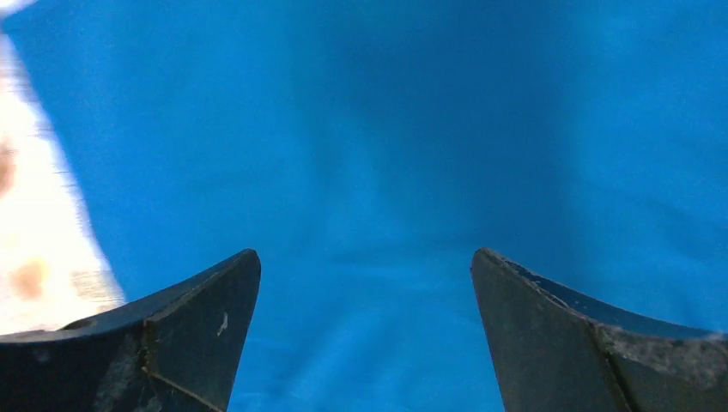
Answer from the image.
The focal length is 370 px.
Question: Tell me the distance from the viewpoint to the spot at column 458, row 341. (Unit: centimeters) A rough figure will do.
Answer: The camera is 26 centimeters from the spot at column 458, row 341.

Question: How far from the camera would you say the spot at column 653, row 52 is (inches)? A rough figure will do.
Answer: The depth is 7 inches.

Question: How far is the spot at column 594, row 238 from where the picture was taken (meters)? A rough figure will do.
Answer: Around 0.21 meters.

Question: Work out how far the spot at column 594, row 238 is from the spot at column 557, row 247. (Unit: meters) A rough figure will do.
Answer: About 0.02 meters apart.

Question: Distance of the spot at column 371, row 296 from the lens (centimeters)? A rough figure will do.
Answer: It's roughly 27 centimeters from the lens.

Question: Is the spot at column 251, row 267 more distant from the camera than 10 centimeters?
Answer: Yes

